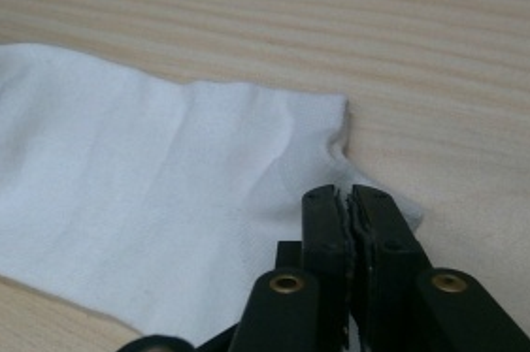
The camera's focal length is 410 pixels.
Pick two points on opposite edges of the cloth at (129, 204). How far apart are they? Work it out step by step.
Physical size ≈ 8.1 cm
Edge pixels: (111, 314), (151, 78)
Size in the image = √((151 − 111)² + (314 − 78)²) = 239 px
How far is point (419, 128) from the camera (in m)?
0.13
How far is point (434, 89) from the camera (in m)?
0.13
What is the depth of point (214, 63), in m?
0.15
